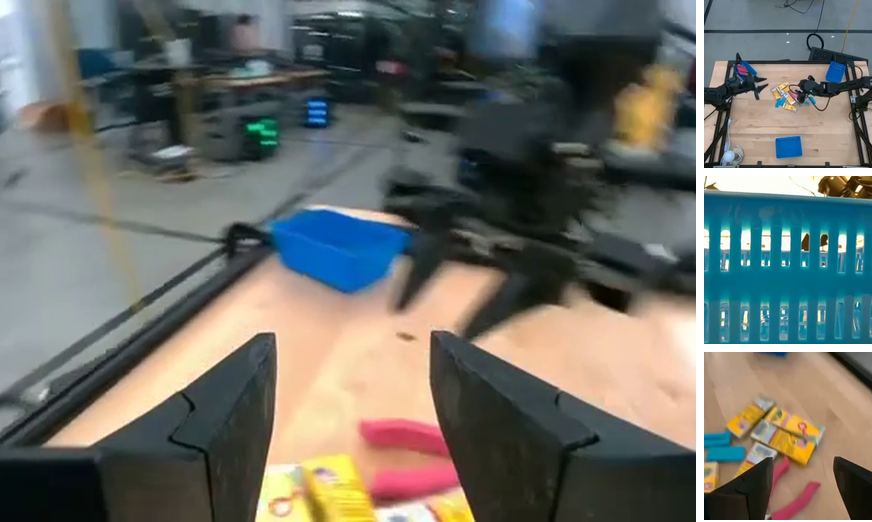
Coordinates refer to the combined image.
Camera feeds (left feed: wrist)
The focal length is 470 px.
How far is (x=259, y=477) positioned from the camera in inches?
3.33

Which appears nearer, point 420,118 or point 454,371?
point 454,371

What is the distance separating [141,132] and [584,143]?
4.976 metres

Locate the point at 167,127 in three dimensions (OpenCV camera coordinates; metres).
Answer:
(-1.765, -1.309, 4.446)

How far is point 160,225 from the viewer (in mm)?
3067

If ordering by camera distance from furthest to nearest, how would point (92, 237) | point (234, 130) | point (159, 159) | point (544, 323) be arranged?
point (234, 130) → point (159, 159) → point (92, 237) → point (544, 323)

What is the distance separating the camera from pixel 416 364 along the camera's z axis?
1.470 ft

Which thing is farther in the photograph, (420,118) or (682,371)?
(420,118)

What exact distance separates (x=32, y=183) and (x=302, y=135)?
2.795 m

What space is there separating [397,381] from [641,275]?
0.739 feet

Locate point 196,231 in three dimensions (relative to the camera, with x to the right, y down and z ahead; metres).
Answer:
(-1.002, -0.196, 3.022)

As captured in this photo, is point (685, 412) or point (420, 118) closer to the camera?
point (685, 412)

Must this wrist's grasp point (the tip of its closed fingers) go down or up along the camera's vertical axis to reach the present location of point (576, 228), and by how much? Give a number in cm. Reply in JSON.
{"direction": "up", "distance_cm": 3.8}

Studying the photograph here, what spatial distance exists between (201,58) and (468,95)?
152.06 inches

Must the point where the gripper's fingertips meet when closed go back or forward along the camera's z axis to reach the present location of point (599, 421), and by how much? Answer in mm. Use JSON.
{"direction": "back", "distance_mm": 43}

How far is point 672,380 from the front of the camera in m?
0.454

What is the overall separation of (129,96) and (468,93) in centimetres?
401.7

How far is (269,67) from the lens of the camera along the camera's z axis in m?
4.948

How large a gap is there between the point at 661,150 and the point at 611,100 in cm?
102.3

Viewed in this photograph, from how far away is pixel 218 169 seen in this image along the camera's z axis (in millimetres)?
4484

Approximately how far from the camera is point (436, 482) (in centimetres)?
30.7

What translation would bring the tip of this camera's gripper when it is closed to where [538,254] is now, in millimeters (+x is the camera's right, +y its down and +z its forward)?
(102, -24, 153)

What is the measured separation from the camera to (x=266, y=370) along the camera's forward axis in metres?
0.086

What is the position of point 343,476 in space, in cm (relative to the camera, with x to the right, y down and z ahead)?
(-0.4, 13.6, 29.6)

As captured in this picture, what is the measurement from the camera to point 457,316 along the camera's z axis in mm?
535

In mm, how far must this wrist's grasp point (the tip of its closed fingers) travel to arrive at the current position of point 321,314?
412

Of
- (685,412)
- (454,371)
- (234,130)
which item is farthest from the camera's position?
(234,130)
